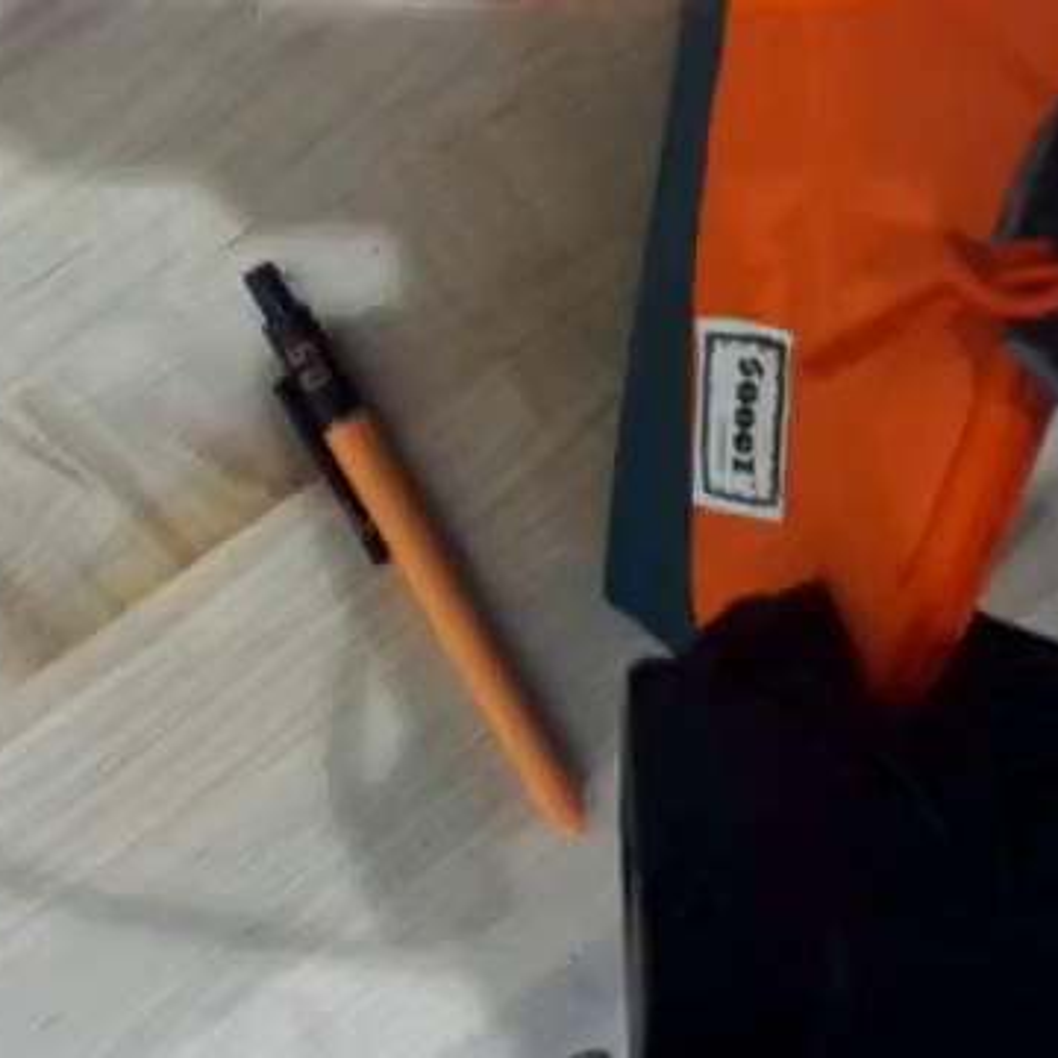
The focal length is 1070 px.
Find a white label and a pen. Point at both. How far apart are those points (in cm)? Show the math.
White label: at (742, 430), depth ~ 20.0 cm
Pen: at (330, 401), depth ~ 21.3 cm
Difference across the image ~ 8.1 cm
Depth difference = 21.3 - 20.0 = 1.3 cm
Total distance = sqrt(difference across the image**2 + depth difference**2) = sqrt(8.1**2 + 1.3**2) = 8.2 cm
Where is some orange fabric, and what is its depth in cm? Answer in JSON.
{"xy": [886, 98], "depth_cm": 16.3}
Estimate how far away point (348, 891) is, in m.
0.25
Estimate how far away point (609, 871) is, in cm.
26.9
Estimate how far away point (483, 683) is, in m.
0.24
